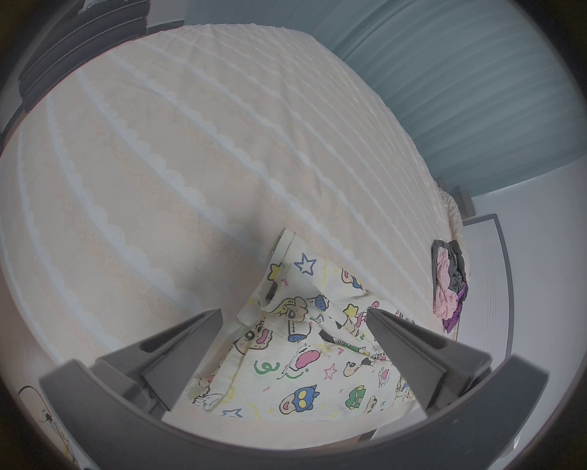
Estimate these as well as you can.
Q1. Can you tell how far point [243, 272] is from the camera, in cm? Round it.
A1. 15 centimetres

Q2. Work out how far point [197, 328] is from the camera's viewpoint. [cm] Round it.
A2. 6 centimetres

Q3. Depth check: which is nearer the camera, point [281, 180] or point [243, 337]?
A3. Point [243, 337]

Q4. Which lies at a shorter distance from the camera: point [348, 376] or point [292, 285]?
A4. Point [292, 285]

